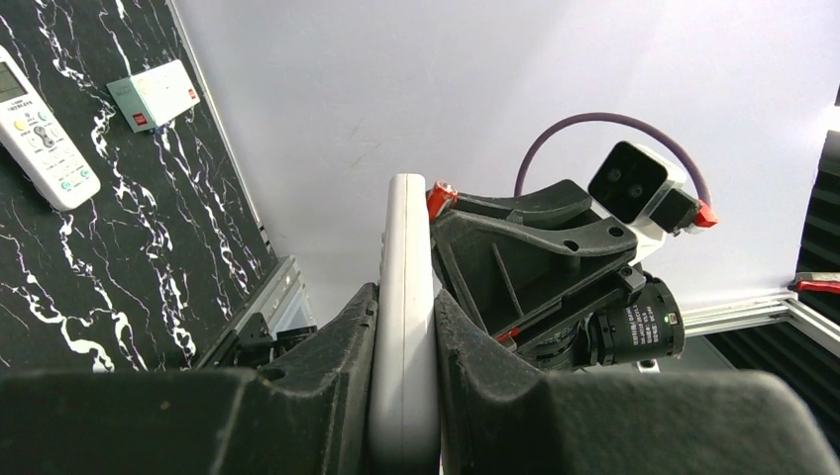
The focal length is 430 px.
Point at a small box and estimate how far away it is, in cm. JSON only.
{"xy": [156, 93], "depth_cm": 48.5}
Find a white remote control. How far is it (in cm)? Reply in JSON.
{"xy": [39, 145], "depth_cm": 34.3}
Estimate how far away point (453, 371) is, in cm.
8.2
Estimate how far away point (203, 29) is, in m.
0.68
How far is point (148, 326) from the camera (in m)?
0.45
